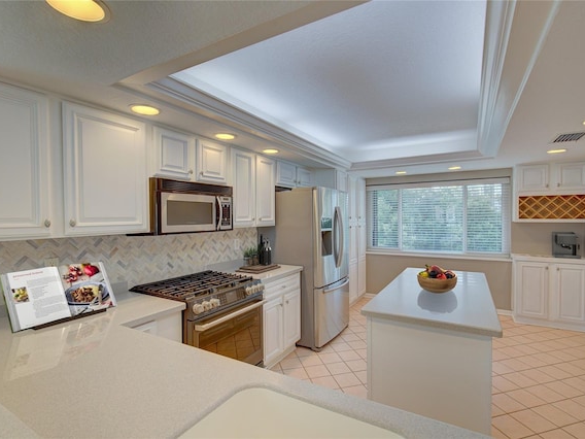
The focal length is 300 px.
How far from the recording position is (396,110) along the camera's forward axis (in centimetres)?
281

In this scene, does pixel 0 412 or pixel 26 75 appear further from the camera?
pixel 26 75

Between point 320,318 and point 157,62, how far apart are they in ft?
9.18

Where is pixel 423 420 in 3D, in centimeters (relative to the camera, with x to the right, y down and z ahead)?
(35, 53, 78)

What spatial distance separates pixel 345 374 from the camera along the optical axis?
280cm

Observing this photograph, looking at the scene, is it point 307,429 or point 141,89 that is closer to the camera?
point 307,429

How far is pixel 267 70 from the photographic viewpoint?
209 cm

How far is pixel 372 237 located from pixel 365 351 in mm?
2642

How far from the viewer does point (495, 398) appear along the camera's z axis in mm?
2405

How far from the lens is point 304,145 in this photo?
308 cm

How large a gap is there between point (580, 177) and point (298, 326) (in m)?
3.94

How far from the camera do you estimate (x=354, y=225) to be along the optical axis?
481 cm

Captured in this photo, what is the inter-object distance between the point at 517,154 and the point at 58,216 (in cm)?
423

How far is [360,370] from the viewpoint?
9.42ft

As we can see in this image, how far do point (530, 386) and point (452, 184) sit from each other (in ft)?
9.78

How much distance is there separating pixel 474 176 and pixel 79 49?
495 cm

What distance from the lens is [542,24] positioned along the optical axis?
112 centimetres

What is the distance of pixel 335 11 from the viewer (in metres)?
1.03

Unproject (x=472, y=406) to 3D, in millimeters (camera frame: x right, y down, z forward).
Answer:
(1013, 1051, 1648)

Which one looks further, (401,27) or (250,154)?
(250,154)

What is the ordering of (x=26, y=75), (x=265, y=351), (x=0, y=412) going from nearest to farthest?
(x=0, y=412) → (x=26, y=75) → (x=265, y=351)

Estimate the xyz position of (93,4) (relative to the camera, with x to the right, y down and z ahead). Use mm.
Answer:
(-634, -685, 967)

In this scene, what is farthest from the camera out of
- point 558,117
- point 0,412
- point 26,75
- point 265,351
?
point 265,351
